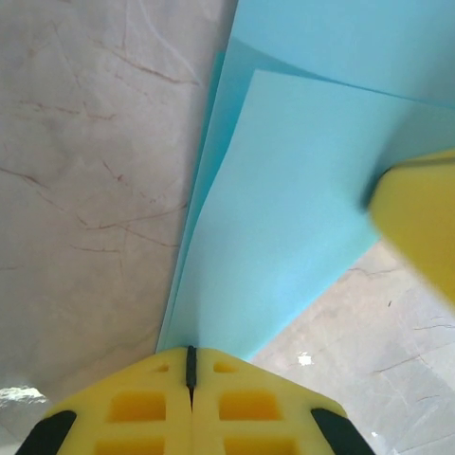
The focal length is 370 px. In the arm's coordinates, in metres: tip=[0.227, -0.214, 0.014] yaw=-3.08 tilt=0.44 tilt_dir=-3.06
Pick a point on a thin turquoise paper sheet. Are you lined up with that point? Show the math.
Thin turquoise paper sheet: pixel (267, 241)
Spot straight below the gripper: (188, 364)
Gap right in the picture ≈ 0.020 m
Gap up in the picture ≈ 0.032 m
Picture right, in the arm's axes = (cos(yaw), sin(yaw)) = (cos(-3.08), sin(-3.08)) = (-0.998, -0.062)
Picture up, in the arm's axes = (-sin(yaw), cos(yaw)) = (0.062, -0.998)
Move = gap right × picture right + gap up × picture up = 0.020 × (-0.998, -0.062) + 0.032 × (0.062, -0.998) = (-0.018, -0.033) m
New position = tip + move = (0.227, -0.214) + (-0.018, -0.033) = (0.209, -0.247) m
Length of the move = √((-0.018)² + (-0.033)²) = 0.038 m
Lined up (within 0.02 m)? 0.038 ≥ 0.02, so no
